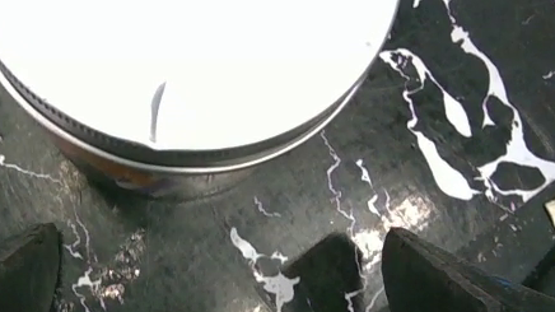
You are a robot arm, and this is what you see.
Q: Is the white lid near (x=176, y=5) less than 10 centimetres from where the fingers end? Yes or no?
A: yes
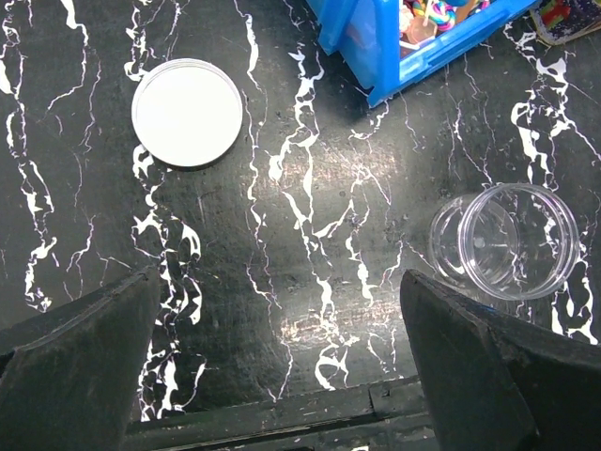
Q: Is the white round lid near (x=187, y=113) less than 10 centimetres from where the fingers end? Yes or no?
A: no
